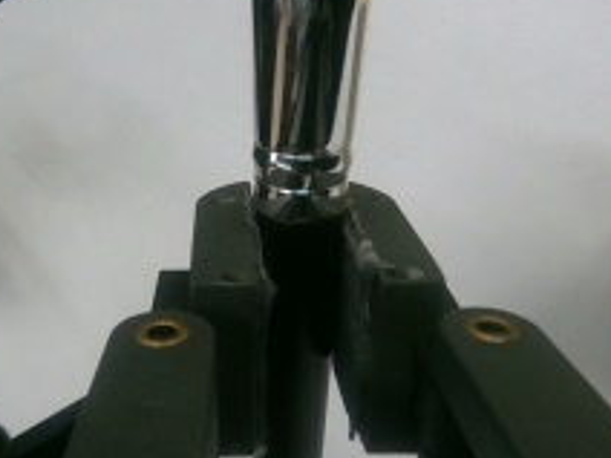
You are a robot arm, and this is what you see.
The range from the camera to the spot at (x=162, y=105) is 35 centimeters.
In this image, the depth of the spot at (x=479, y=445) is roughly 6 centimeters.
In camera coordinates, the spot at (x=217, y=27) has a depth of 38 centimeters.
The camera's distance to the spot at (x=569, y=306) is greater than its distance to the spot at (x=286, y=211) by 13 centimeters.
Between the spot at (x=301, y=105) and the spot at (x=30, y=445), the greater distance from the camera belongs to the spot at (x=301, y=105).
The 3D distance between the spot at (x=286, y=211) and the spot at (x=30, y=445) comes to 5 centimeters.
